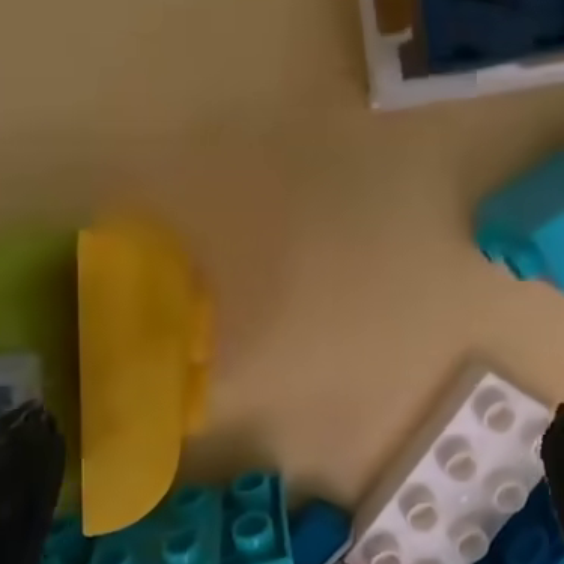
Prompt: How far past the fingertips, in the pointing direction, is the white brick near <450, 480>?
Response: 3.6 centimetres

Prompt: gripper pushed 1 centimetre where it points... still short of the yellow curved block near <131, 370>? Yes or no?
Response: Yes

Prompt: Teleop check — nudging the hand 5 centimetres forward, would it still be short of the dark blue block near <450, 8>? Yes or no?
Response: No

